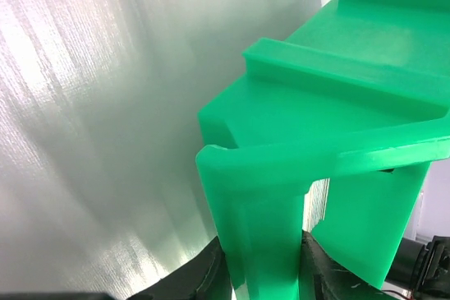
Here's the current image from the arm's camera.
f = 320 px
How far does the green plastic tray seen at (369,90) sit from the gripper fingertips? Use cm. A rough figure will do.
Answer:
Approximately 8 centimeters.
